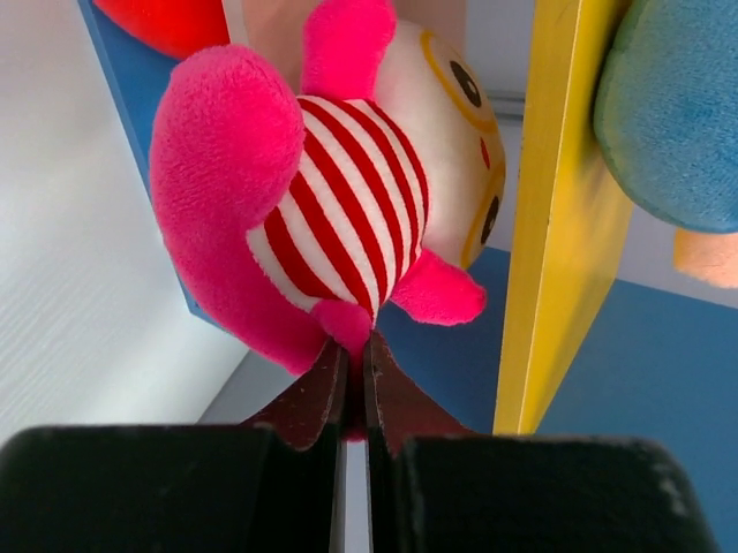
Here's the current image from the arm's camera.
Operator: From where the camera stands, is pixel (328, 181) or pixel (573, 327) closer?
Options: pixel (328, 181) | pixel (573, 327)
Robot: pixel (328, 181)
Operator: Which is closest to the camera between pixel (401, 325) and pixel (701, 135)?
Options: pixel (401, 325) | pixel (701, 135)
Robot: pixel (701, 135)
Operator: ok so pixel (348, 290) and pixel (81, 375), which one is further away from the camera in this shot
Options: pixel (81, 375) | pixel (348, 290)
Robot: pixel (81, 375)
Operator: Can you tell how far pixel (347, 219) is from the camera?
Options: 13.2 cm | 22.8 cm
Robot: 13.2 cm
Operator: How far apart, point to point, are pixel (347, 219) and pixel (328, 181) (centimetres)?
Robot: 1.2 cm.
